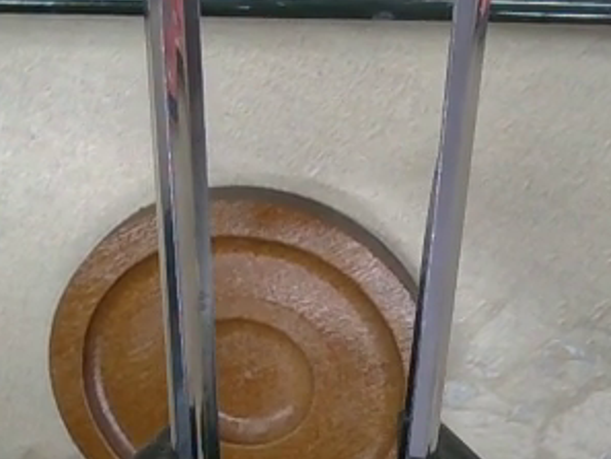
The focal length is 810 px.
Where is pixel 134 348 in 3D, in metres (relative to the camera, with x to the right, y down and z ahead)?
(-0.048, 0.033, 0.223)

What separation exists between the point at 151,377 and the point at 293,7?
0.354 feet

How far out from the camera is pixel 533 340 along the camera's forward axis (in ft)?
0.73

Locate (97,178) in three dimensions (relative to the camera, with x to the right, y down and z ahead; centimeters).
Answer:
(-5.5, -1.3, 21.7)

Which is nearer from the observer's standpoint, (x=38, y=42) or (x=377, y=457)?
(x=38, y=42)

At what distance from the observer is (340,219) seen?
8.31 inches

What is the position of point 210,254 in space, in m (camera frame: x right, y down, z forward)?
(-0.024, 0.007, 0.211)

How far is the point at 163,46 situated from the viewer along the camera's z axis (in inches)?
7.75

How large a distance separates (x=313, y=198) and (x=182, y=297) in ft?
0.14

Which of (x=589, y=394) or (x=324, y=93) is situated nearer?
(x=324, y=93)

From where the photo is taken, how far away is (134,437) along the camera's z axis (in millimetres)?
232

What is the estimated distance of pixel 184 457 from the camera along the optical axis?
0.11 m

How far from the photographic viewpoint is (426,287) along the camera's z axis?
0.21m

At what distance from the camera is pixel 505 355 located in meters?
0.23

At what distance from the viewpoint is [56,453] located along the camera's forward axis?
0.25 m

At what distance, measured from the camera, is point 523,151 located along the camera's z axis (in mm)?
207

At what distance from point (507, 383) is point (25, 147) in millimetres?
147

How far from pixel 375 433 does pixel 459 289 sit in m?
0.05

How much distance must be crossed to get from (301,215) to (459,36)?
2.20 inches

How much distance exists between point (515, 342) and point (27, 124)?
0.14 meters
